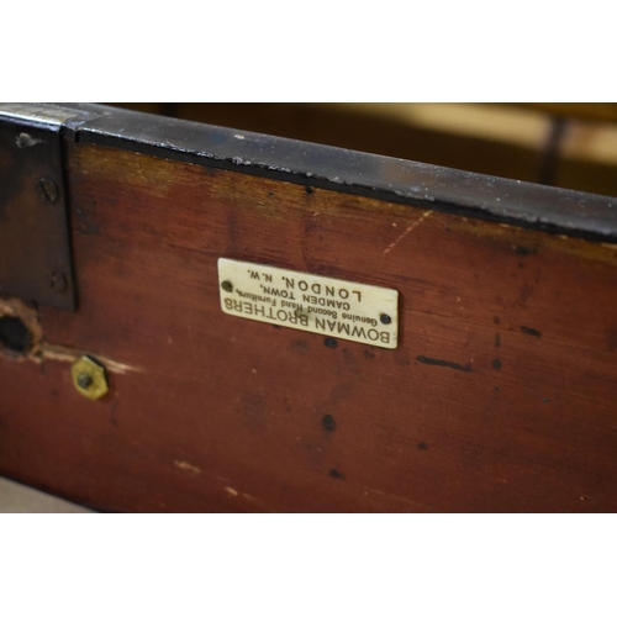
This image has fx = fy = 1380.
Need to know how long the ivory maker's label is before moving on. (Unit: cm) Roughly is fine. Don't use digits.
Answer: Five centimetres.
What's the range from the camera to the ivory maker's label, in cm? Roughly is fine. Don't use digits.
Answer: Thirty-seven centimetres.
